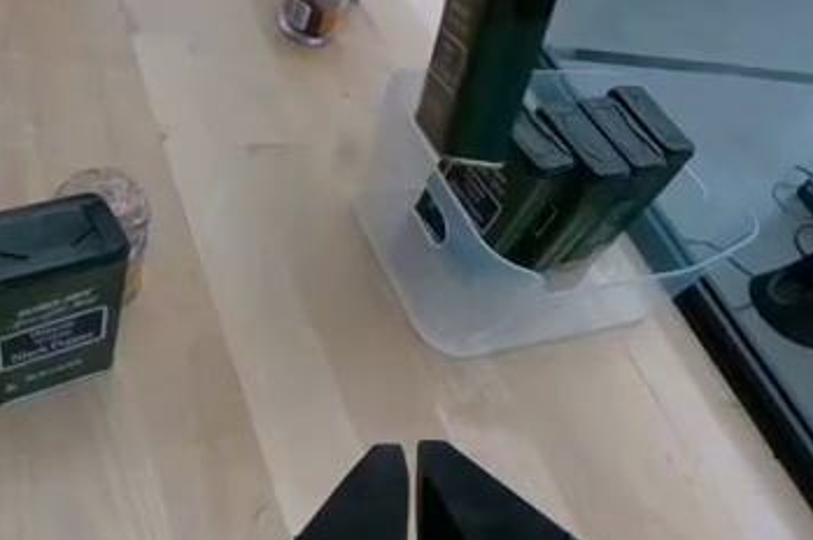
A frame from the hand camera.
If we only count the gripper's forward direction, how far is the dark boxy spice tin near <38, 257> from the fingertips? approx. 154 mm
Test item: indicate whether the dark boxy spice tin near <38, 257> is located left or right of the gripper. left
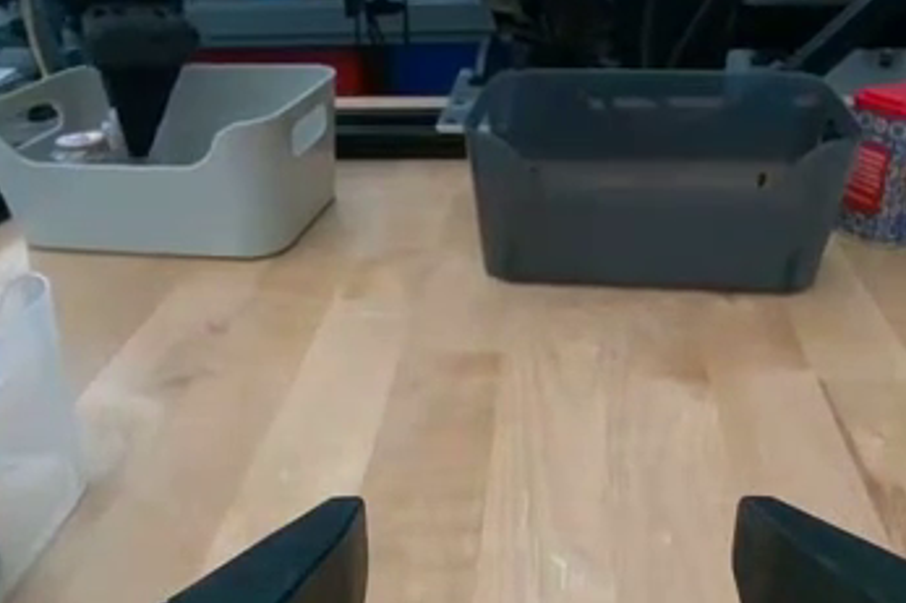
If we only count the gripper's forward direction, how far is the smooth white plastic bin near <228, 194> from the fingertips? approx. 379 mm
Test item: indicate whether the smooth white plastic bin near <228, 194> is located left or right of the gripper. left
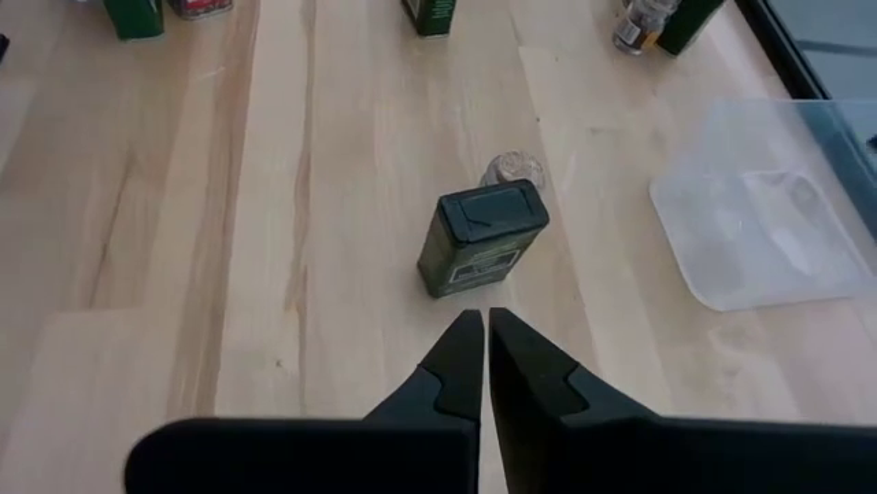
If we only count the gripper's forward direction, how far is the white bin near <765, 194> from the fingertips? approx. 294 mm
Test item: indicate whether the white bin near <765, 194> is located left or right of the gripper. right
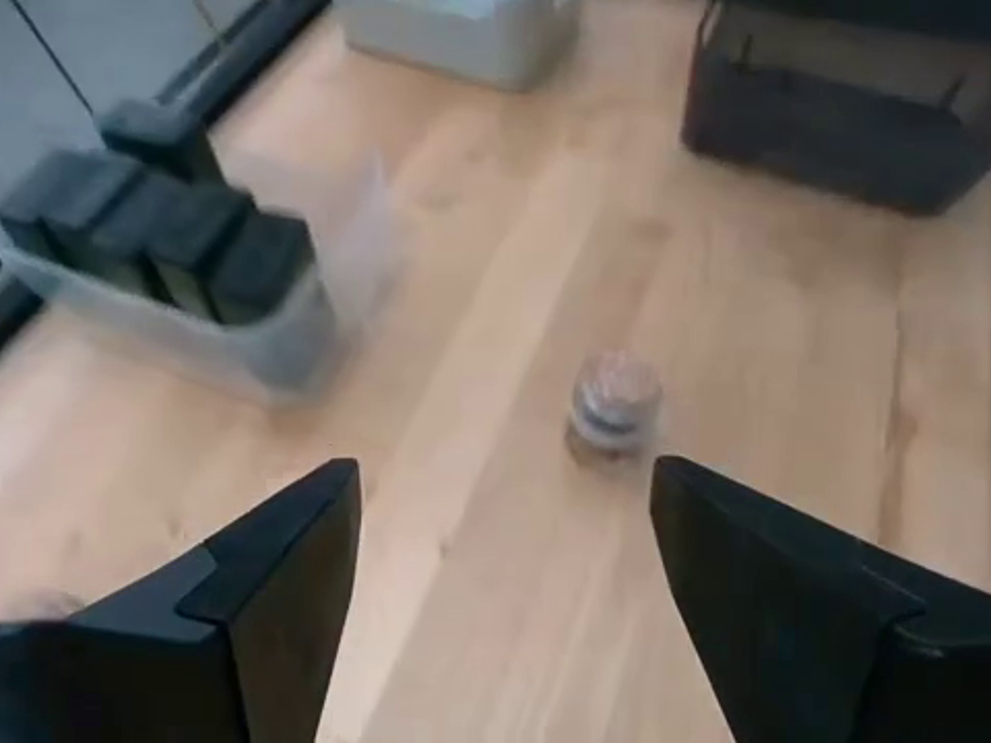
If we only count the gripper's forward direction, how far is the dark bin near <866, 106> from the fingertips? approx. 318 mm
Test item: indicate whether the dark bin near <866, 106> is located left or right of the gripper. right
